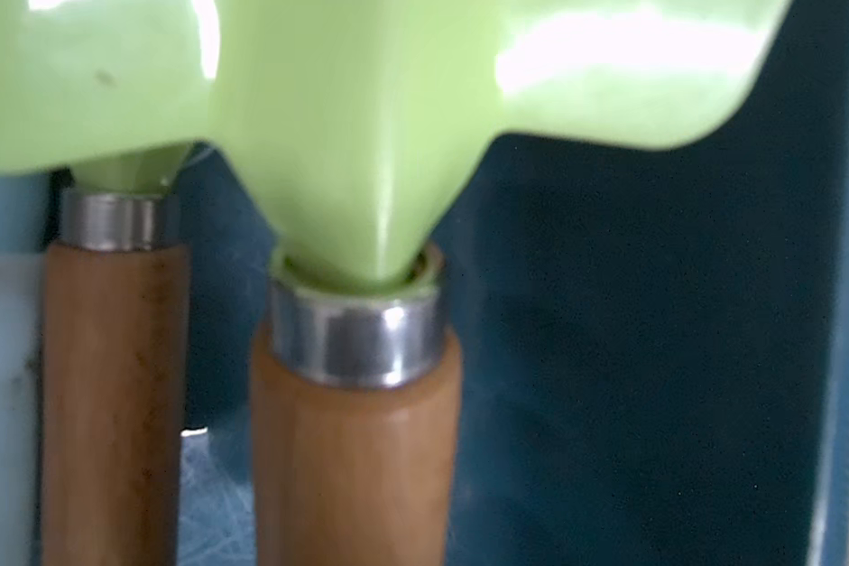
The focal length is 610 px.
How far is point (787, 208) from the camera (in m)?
0.077
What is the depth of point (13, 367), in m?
0.096
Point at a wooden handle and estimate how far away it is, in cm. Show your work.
Location: (113, 294)
Opposite edges: (41, 499), (178, 502)
Apparent size = sqrt((178 - 41)^2 + (502 - 499)^2) = 137 px
Real size: about 2.1 cm
Distance from the camera = focal length * real size / apparent size = 610 * 2.1 / 137 = 9.4 cm
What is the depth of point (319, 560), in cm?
6.3
